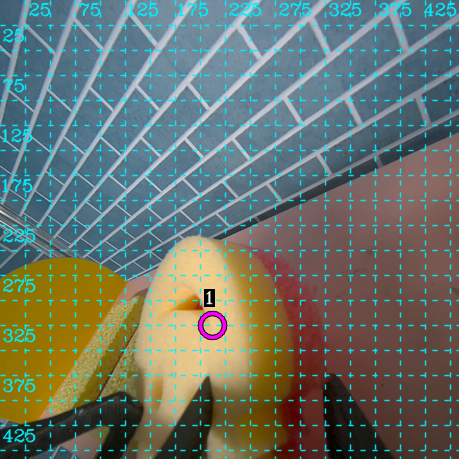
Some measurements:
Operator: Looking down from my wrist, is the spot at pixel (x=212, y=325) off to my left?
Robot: yes
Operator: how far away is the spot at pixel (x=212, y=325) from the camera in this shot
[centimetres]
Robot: 8 cm
